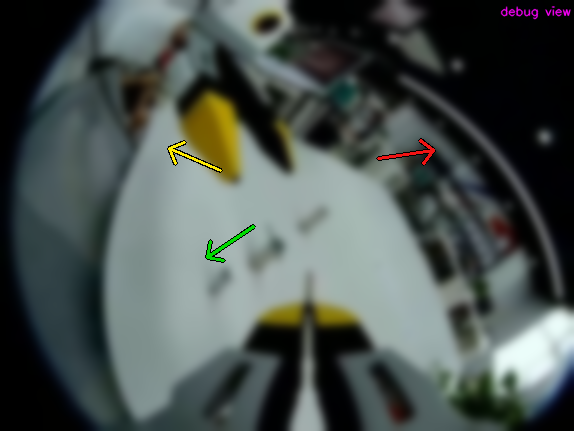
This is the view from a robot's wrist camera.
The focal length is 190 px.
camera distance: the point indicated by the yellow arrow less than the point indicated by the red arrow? yep
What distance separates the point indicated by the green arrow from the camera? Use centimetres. 22.5
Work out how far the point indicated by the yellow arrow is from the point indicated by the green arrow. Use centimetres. 22.2
